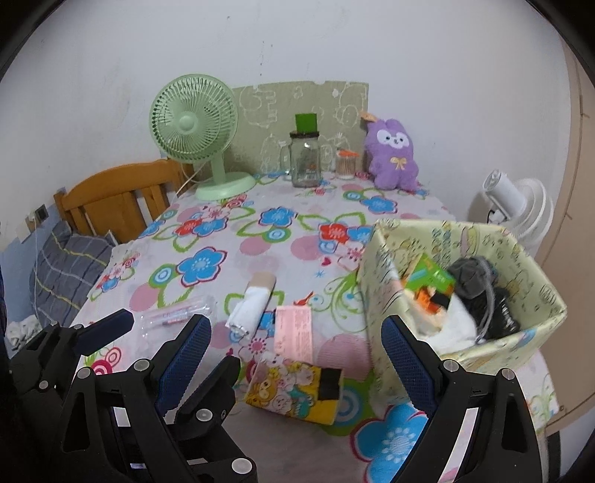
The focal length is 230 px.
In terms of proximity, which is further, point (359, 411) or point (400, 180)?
point (400, 180)

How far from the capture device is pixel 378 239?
0.193 meters

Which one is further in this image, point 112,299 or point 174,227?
point 174,227

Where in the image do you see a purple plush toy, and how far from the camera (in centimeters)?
[392, 156], 49.5 centimeters

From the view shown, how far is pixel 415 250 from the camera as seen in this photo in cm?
22.5

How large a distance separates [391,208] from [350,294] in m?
0.265

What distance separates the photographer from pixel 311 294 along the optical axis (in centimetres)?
27.8

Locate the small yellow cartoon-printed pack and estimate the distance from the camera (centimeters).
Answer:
[294,386], 16.1 centimeters

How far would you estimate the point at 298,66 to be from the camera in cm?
47.1

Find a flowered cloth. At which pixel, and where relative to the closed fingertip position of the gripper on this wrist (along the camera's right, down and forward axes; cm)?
[231,268], offset (-9.5, -1.7, 19.6)

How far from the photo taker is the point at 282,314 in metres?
0.241

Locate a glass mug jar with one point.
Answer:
[305, 160]

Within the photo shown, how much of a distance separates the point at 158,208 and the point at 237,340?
0.719 metres

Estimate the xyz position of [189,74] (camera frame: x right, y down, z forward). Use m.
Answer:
(-0.219, -0.370, 0.323)

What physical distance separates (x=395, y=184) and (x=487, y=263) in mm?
374

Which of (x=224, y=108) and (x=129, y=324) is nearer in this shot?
(x=129, y=324)

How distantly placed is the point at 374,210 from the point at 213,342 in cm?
37.7

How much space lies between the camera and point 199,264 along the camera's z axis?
0.338 meters

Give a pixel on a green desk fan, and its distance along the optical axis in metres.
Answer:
(197, 126), 0.389 metres

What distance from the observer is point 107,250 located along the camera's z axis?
712mm

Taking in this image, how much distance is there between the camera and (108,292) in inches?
11.41

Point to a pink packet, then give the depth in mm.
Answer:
(294,331), 224 mm

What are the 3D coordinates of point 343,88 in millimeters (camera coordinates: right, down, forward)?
(133, -459, 503)
